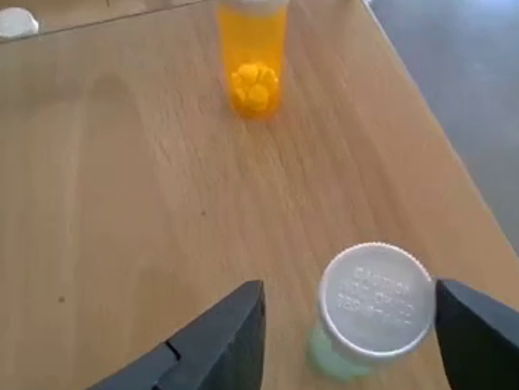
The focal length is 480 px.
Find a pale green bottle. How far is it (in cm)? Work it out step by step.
Location: (369, 309)
Endpoints: (363, 373), (386, 245)
Size in the image = sqrt((386 - 363)^2 + (373 - 245)^2) = 130 px
Real size ≈ 2.9 cm
Distance = focal length * real size / size in the image = 480 * 2.9 / 130 = 10.7 cm
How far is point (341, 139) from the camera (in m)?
0.195
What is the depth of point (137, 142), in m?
0.185
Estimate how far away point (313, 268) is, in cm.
17.1
